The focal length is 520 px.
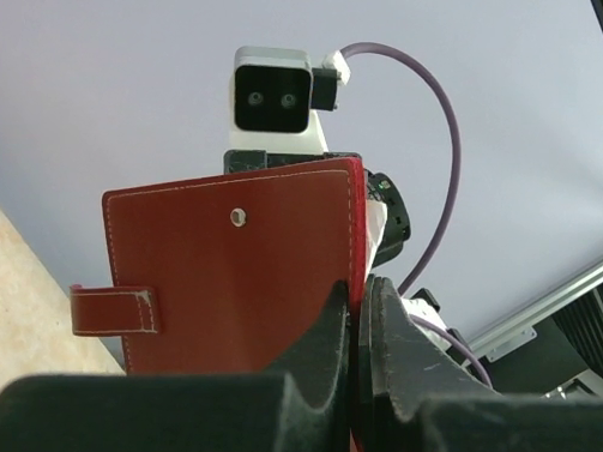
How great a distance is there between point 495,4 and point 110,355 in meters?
0.791

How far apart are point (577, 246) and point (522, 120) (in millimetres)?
261

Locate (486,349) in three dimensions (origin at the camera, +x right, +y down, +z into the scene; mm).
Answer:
(340, 228, 921)

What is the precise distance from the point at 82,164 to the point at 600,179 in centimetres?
84.6

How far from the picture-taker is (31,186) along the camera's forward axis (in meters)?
0.792

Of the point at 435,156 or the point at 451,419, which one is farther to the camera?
the point at 435,156

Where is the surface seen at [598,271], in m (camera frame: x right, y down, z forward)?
(0.543, 0.084, 0.887)

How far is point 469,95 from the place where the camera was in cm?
80.5

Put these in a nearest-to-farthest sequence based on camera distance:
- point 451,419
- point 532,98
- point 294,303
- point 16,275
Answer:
point 451,419 < point 294,303 < point 16,275 < point 532,98

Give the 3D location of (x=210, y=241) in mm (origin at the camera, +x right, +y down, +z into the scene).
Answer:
(-26, 4, 153)

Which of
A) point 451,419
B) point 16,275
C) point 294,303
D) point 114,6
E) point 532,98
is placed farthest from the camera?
point 532,98

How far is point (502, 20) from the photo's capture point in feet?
2.559

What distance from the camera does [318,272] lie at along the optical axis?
137 millimetres

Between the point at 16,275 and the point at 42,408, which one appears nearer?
the point at 42,408

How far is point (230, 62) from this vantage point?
2.529 ft

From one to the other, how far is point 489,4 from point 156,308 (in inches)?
31.12

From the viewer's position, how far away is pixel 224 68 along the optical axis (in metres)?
0.773

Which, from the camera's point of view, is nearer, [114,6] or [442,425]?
[442,425]

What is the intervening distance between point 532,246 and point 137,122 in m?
0.681

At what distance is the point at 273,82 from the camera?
0.287m

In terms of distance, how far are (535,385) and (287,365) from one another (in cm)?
105.0

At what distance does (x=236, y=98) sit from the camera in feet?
0.954

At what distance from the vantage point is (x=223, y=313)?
0.505 ft
